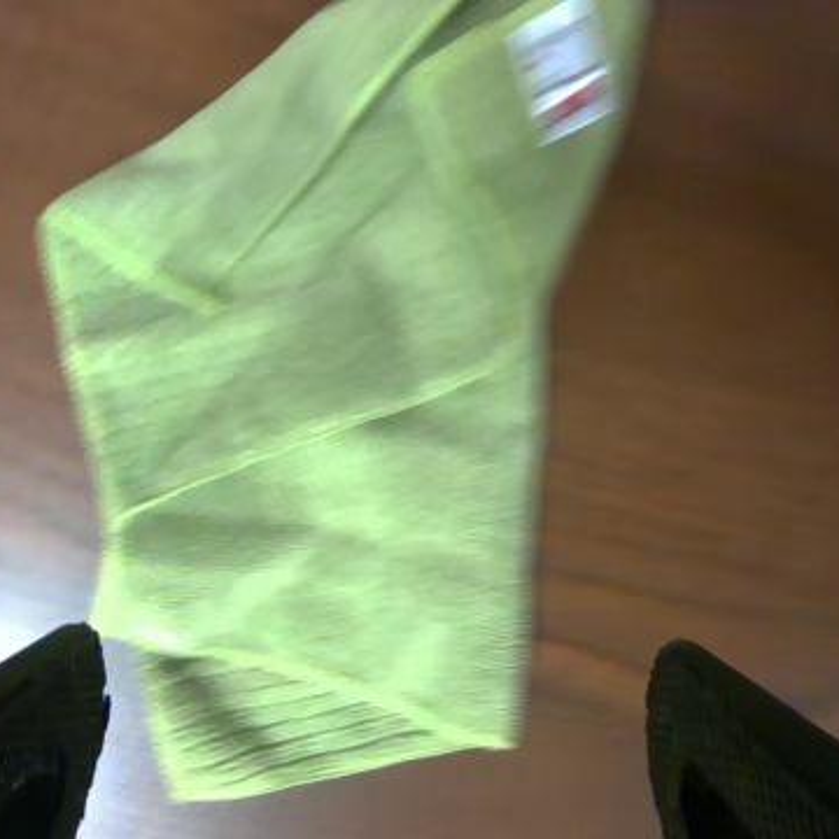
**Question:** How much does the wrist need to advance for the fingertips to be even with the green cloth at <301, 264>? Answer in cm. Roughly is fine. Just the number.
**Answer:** 20

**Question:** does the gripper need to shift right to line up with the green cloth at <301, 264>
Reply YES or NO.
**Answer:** NO

